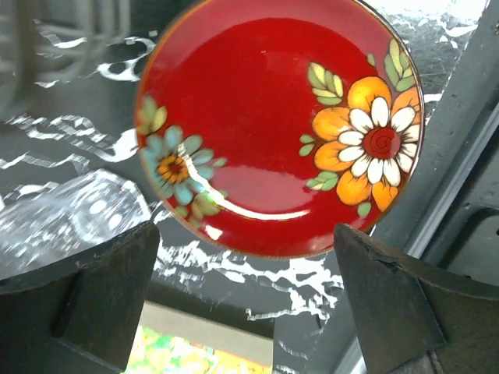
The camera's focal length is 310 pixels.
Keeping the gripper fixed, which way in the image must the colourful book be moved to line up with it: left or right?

right

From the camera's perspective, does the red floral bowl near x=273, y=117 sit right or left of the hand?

right

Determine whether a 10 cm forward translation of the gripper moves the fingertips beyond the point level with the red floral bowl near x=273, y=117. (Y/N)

Y

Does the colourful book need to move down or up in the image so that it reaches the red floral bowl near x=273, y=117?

up

